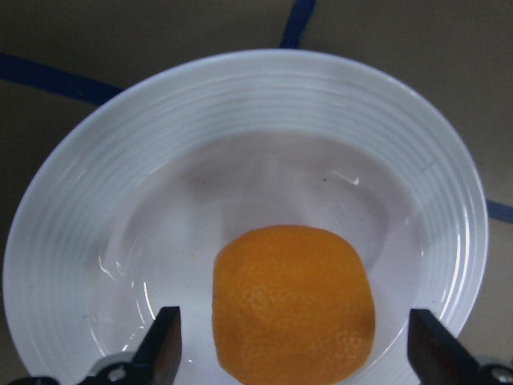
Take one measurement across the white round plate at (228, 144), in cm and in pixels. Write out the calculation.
Real span: about 19.9 cm
Edge pixels: (15, 217), (486, 217)
Span in the image = 486 - 15 = 471 px
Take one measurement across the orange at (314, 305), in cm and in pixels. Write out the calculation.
Real span: about 6.5 cm
Edge pixels: (212, 305), (373, 305)
Span in the image = 373 - 212 = 161 px
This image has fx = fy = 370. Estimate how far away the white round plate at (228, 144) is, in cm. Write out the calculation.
Distance = focal length * real span / span in the image = 370 * 19.9 / 471 = 15.6 cm
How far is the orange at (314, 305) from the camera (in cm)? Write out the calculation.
Distance = focal length * real span / span in the image = 370 * 6.5 / 161 = 14.9 cm
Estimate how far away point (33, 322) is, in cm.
15.7
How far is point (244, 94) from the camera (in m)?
0.136
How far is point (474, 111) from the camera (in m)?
0.187
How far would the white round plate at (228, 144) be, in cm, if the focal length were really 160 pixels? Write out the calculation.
Distance = focal length * real span / span in the image = 160 * 19.9 / 471 = 6.8 cm
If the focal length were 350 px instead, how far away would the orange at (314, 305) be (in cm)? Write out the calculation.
Distance = focal length * real span / span in the image = 350 * 6.5 / 161 = 14.1 cm
